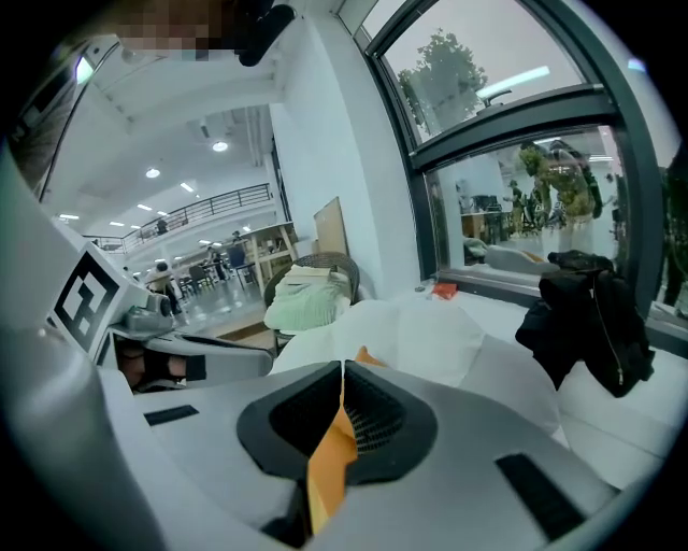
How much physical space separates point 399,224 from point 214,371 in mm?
814

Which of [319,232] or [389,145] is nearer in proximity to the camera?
[389,145]

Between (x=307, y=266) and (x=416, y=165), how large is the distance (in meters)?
0.840

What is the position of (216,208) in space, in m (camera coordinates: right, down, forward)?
(-4.926, -2.822, 5.039)

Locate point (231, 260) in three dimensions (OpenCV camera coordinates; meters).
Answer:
(-2.013, -0.358, 2.573)

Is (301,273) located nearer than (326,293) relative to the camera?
No

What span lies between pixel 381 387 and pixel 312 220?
5.712 feet

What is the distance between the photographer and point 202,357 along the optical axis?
0.308 feet

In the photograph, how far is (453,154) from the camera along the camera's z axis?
511mm

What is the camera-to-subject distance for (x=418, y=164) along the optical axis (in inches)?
25.81

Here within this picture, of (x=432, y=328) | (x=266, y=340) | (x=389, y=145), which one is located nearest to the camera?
(x=432, y=328)

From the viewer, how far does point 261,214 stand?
18.867 ft

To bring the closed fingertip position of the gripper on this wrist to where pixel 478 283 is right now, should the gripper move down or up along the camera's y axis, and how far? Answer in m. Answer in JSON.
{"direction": "up", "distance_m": 0.041}

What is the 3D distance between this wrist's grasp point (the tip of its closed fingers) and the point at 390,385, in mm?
47

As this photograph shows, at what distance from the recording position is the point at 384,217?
0.698 m

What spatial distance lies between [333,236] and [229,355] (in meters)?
1.131

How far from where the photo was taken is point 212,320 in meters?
1.521

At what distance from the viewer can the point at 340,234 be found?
1051mm

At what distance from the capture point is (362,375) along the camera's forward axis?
8.4 cm

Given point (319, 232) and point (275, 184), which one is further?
point (275, 184)

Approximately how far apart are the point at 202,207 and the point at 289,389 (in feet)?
25.538

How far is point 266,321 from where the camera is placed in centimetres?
70.4

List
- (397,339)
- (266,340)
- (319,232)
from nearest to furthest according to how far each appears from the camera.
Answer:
1. (397,339)
2. (266,340)
3. (319,232)

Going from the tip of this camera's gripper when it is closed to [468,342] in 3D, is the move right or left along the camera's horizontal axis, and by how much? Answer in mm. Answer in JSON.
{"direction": "right", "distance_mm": 313}

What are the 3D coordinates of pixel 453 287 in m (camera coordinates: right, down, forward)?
(0.520, 0.034, 0.682)

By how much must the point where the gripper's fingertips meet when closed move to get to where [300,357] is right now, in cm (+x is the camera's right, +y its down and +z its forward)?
(-13.9, 20.9, 40.5)

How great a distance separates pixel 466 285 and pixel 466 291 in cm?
2.6
